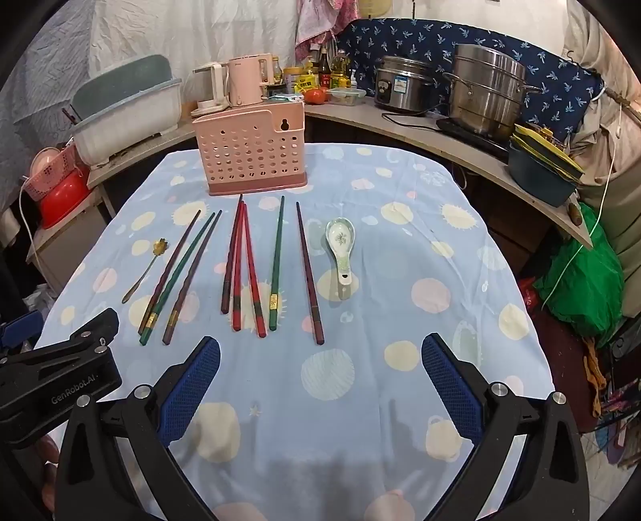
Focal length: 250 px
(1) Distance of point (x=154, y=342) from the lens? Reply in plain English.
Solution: Seen from the camera, point (x=154, y=342) lies at a depth of 21.4 cm.
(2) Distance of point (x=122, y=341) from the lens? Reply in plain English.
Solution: Seen from the camera, point (x=122, y=341) lies at a depth of 20.8 cm.
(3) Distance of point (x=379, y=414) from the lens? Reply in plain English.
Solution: Seen from the camera, point (x=379, y=414) lies at a depth of 17.5 cm.
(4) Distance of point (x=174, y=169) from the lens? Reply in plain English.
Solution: Seen from the camera, point (x=174, y=169) lies at a depth of 50.0 cm.
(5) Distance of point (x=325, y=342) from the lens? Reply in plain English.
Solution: Seen from the camera, point (x=325, y=342) lies at a depth of 22.6 cm.
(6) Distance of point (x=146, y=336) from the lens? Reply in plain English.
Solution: Seen from the camera, point (x=146, y=336) lies at a depth of 21.3 cm.
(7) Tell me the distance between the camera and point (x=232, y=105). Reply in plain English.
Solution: The camera's distance to point (x=232, y=105) comes out to 83.5 cm.
